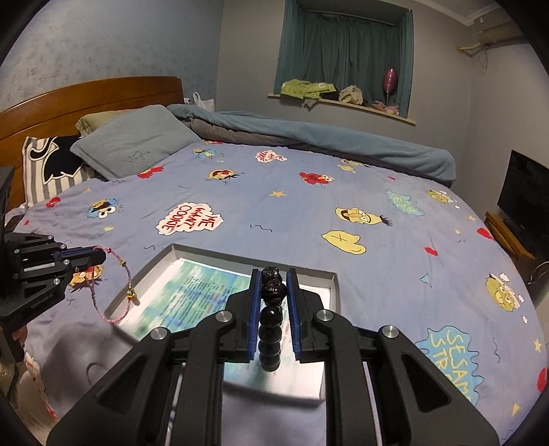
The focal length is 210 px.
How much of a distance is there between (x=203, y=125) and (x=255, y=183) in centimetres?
79.1

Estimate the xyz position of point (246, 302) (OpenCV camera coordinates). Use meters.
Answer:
(-0.011, 0.033, 0.085)

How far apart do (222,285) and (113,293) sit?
199 mm

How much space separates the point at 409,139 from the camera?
178.4cm

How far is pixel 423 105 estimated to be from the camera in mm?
1523

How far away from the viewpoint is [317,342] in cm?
6.3

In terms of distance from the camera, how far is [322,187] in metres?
0.689

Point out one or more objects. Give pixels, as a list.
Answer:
- pink cord bracelet [111, 285]

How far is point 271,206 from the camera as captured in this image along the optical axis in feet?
1.839

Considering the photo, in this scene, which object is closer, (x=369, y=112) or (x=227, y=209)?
(x=227, y=209)

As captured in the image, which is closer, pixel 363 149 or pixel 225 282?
pixel 225 282

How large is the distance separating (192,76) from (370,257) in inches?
86.94

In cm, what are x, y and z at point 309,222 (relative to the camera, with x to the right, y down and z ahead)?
(9.0, -0.7, 50.0)

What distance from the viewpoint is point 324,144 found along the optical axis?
3.501ft

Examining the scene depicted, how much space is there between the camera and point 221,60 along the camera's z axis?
1.885 metres

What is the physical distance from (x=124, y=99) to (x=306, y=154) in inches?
50.32

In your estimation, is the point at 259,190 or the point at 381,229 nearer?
the point at 381,229

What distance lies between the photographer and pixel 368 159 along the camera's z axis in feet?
3.303
